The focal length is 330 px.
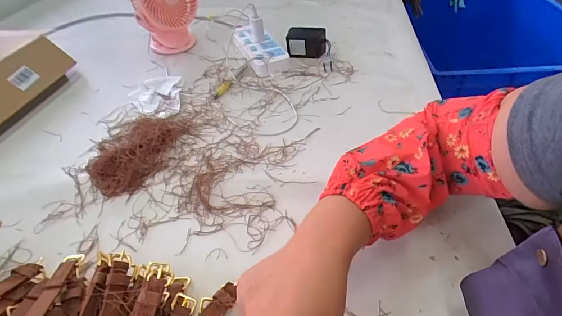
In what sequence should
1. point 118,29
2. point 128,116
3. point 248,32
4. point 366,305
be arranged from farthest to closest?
point 118,29, point 248,32, point 128,116, point 366,305

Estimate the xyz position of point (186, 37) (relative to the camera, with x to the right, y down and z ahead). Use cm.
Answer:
(-20.9, -26.4, 73.7)

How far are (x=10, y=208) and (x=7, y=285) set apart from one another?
0.165 meters

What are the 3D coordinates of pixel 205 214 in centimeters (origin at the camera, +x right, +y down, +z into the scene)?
(-9.3, 7.0, 41.5)

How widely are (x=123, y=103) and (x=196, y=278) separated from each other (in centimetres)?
38.0

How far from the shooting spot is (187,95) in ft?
1.969

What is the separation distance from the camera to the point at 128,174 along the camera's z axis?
44.1cm

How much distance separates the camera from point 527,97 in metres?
0.270

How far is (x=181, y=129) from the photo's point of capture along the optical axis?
0.530 meters

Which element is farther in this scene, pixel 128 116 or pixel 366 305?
pixel 128 116

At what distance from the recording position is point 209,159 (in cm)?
47.5

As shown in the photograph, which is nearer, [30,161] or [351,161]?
[351,161]

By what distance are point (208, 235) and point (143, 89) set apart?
35.7cm

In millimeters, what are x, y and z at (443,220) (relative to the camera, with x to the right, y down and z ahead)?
(184, 70, 378)

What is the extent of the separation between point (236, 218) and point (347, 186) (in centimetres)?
16.2

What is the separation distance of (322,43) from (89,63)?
28.93 inches

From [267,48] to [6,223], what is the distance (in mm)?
502

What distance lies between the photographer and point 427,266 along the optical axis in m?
0.345

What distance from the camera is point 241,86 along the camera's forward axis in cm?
61.4

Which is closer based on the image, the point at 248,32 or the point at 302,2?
the point at 248,32

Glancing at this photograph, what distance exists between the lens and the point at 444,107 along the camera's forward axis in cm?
34.7

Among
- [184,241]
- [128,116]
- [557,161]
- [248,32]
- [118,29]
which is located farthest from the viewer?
[118,29]

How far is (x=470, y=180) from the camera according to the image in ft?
1.053
